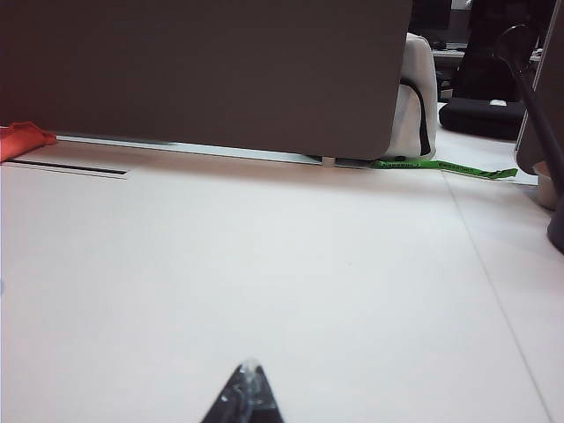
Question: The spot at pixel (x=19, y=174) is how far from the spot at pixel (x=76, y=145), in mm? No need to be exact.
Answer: approx 159 mm

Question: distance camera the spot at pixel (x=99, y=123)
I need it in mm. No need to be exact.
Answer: Looks like 764 mm.

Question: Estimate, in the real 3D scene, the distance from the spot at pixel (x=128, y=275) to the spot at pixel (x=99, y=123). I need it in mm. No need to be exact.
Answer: Around 468 mm.

